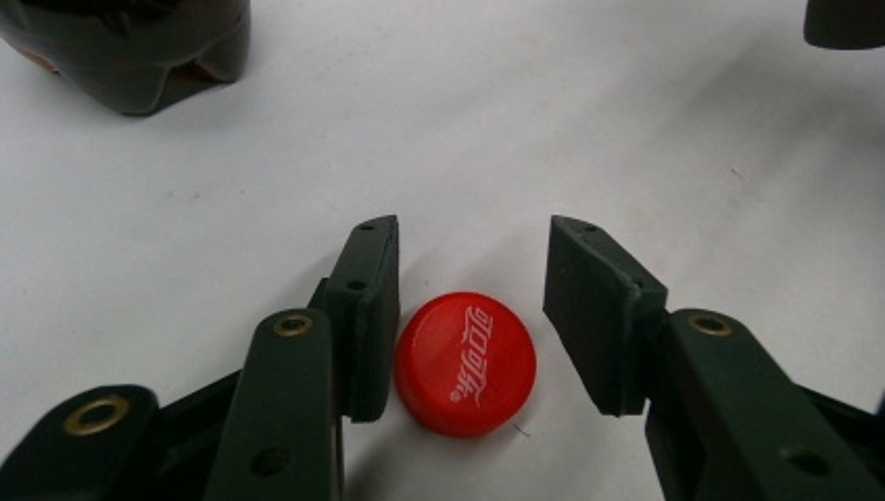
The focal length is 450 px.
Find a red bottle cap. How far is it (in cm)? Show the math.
Position in the image: (466, 362)
Opposite edges: (465, 293), (465, 437)
Span in the image = 437 - 293 = 144 px
Real span ~ 3.0 cm
Depth = focal length * real span / span in the image = 450 * 3.0 / 144 = 9.4 cm
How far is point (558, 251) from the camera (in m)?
0.097
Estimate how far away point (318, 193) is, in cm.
12.1
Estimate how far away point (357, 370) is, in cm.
7.3
